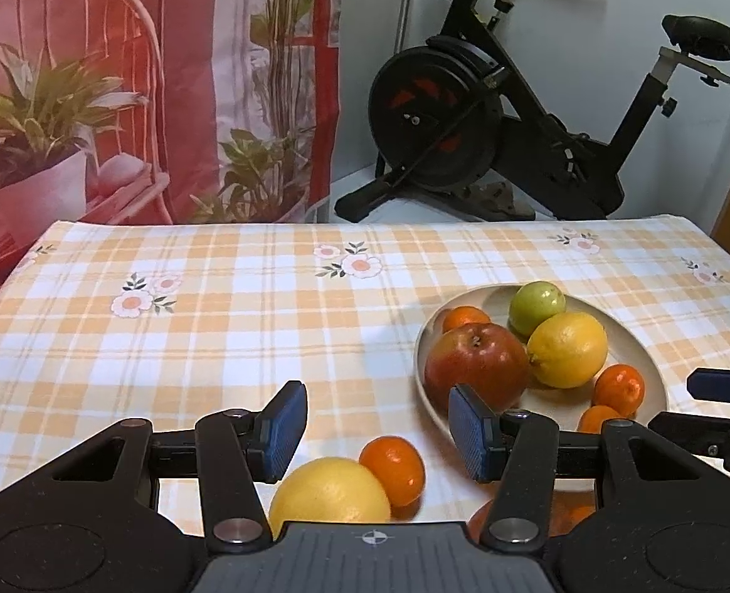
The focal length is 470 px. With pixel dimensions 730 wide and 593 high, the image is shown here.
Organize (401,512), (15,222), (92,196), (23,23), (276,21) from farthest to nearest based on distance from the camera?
(276,21) > (92,196) > (15,222) > (23,23) > (401,512)

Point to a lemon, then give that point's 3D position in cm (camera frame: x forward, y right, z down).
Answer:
(330,491), at (20.8, -1.6, 9.2)

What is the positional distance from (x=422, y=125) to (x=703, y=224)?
98.1 centimetres

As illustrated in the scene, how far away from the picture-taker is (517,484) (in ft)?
0.236

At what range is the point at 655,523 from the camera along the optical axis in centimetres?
5.4

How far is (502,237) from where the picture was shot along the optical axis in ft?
1.641

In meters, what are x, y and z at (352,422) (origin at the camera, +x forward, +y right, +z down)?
(0.301, -0.009, 0.083)

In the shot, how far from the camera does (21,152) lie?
16.03 inches

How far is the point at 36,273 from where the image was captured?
15.23 inches

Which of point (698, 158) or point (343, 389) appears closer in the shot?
point (343, 389)

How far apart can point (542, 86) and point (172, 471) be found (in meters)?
1.577

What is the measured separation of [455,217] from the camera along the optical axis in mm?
1510

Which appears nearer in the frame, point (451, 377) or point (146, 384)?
point (451, 377)

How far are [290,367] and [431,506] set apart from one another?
142 millimetres

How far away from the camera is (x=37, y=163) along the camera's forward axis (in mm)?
434

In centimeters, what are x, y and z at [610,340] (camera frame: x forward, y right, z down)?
(35.4, 20.6, 3.8)

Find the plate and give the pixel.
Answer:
[645,358]

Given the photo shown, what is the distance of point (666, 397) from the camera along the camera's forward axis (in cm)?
28.7

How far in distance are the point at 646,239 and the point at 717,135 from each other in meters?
0.957
